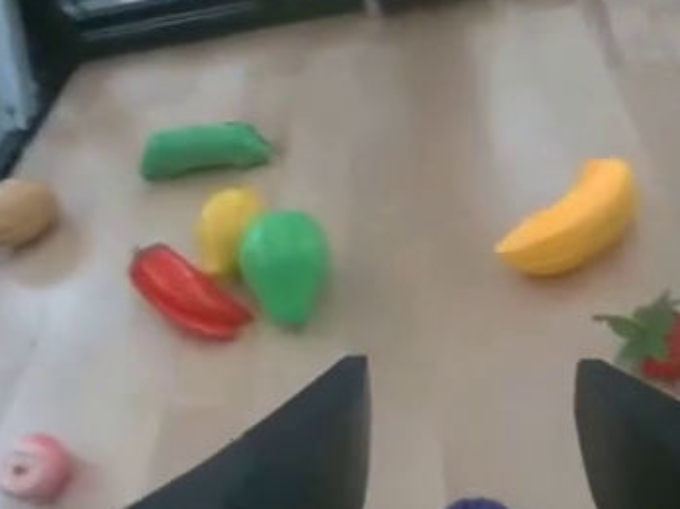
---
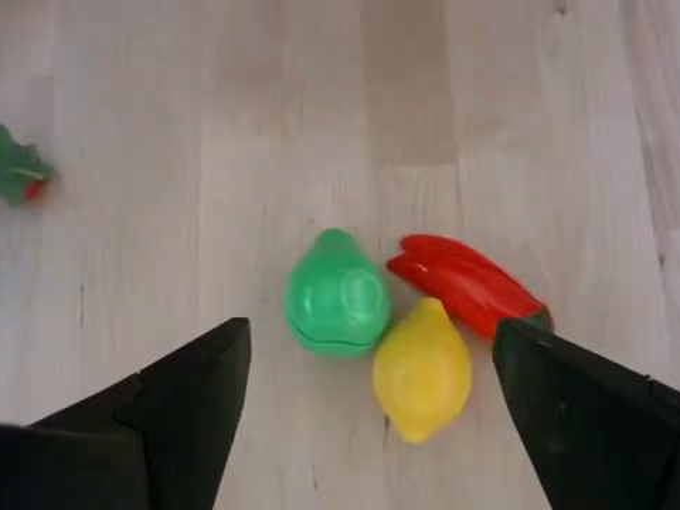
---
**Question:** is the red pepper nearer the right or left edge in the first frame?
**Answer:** Left

